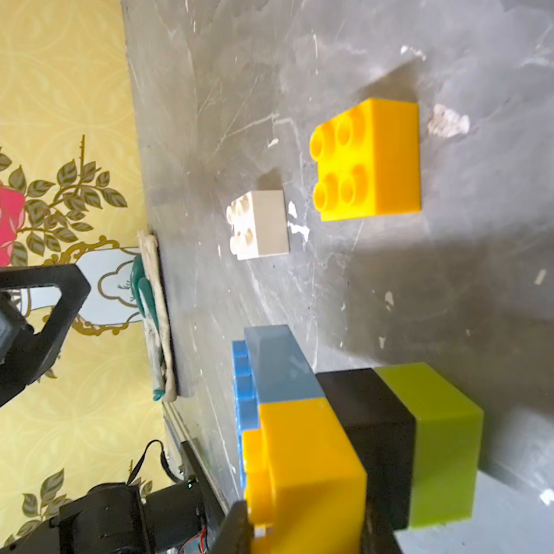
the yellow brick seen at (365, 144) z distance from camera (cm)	12.0
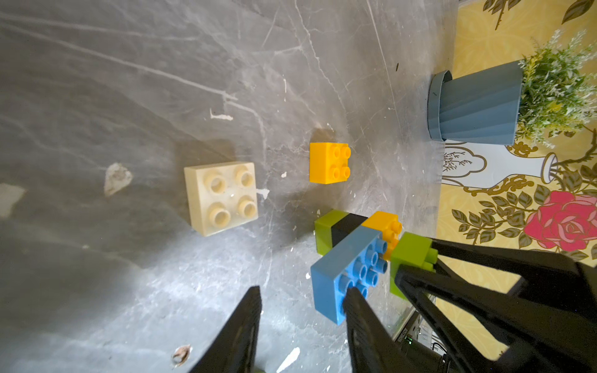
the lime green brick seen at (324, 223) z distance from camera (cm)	18.5
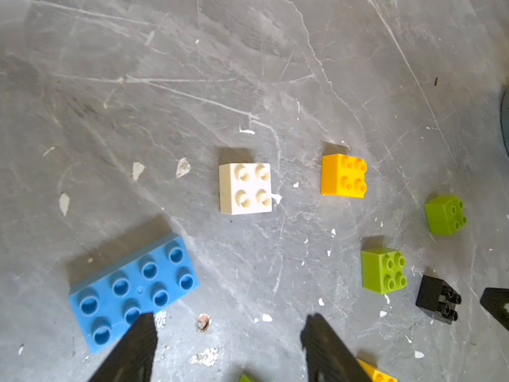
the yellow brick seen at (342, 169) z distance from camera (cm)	22.9
